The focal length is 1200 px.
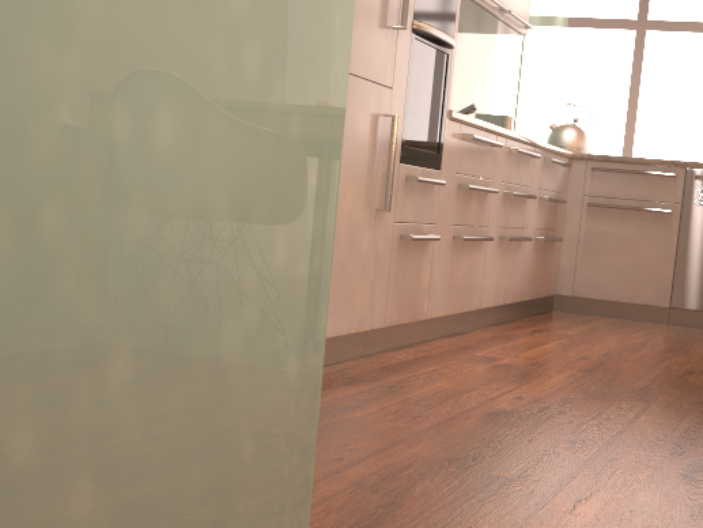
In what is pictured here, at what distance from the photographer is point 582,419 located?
3172 millimetres

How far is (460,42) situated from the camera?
6948mm

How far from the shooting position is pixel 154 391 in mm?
1101

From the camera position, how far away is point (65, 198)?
949mm

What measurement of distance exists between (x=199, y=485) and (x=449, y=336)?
12.4ft

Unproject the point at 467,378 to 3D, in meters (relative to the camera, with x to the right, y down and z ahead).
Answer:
(0.36, 0.36, 3.75)

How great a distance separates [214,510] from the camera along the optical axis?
124 centimetres

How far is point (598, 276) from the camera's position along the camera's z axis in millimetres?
6709

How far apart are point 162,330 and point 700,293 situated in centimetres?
578

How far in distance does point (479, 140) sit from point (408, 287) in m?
0.82

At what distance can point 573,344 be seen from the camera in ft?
16.6

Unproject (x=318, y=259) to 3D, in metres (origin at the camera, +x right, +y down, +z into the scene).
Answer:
(-0.04, -0.01, 1.42)

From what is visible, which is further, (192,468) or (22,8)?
(192,468)

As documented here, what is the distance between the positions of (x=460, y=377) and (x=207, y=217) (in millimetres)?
2680

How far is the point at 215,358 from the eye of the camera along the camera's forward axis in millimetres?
1206

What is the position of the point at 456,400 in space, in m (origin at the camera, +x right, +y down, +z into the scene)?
(0.29, 0.38, 3.30)

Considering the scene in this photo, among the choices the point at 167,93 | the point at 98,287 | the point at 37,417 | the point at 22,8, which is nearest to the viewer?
the point at 22,8

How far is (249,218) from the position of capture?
4.08 ft

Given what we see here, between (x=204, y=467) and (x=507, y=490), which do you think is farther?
(x=507, y=490)

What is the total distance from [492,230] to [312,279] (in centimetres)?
403

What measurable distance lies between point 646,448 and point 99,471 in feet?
6.73

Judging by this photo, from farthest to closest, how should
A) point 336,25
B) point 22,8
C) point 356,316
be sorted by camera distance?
1. point 356,316
2. point 336,25
3. point 22,8

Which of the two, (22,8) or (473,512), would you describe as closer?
(22,8)
